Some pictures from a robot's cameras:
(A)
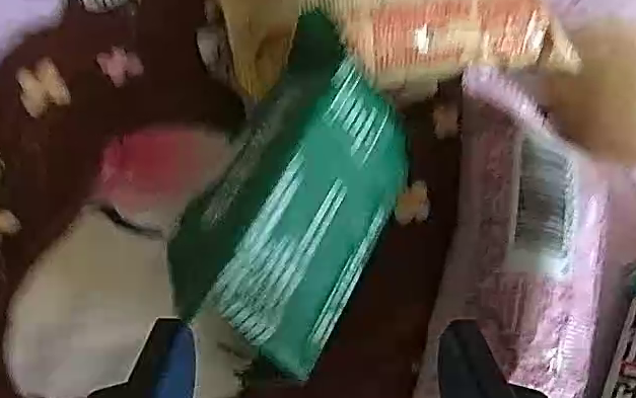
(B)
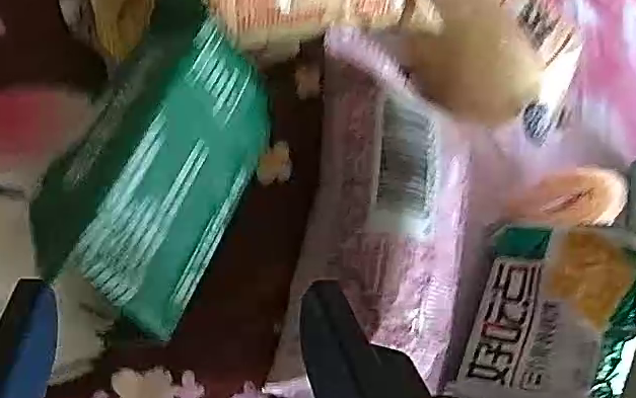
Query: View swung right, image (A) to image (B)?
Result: yes
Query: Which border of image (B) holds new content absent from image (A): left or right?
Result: right
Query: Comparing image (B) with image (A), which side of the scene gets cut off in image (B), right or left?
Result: left
